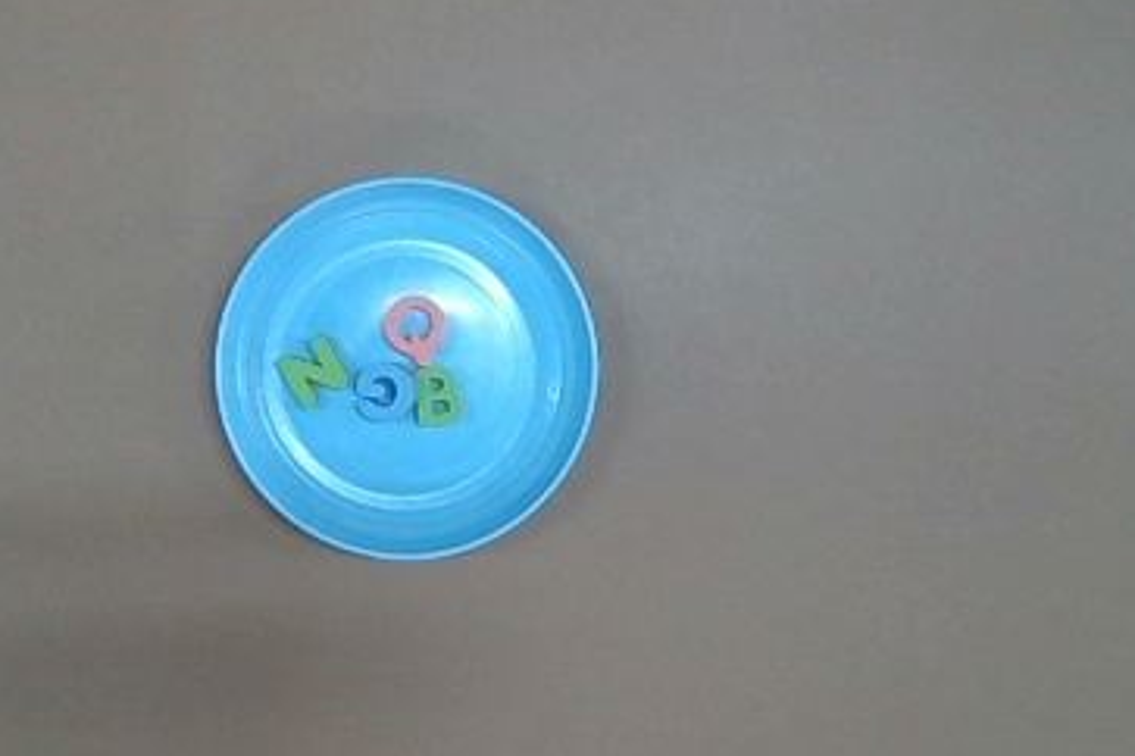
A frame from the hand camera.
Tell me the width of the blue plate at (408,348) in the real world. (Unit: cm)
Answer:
roughly 19.6 centimetres
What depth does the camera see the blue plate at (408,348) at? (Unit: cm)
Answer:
roughly 64.0 centimetres
